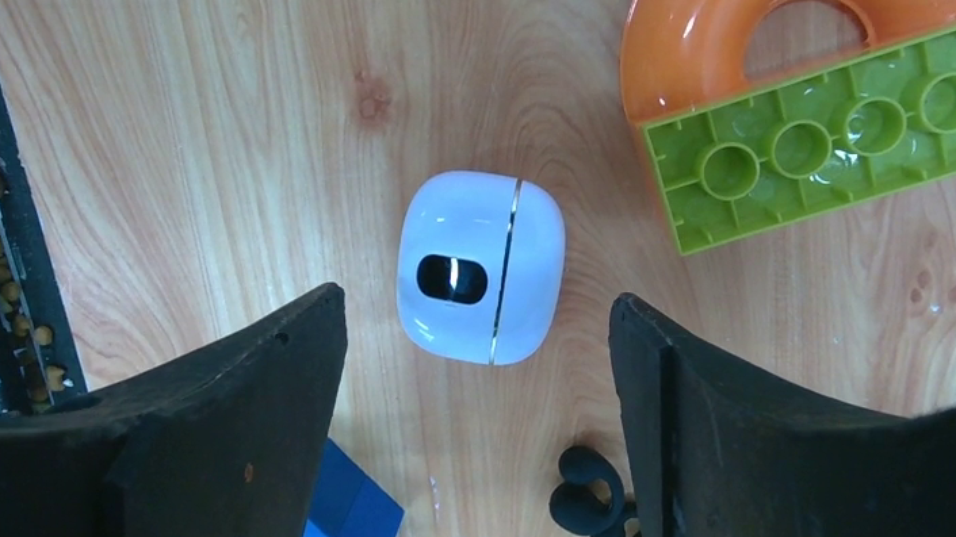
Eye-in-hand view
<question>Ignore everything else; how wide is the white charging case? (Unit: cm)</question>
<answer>4.3 cm</answer>
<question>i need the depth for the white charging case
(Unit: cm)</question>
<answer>15.0 cm</answer>
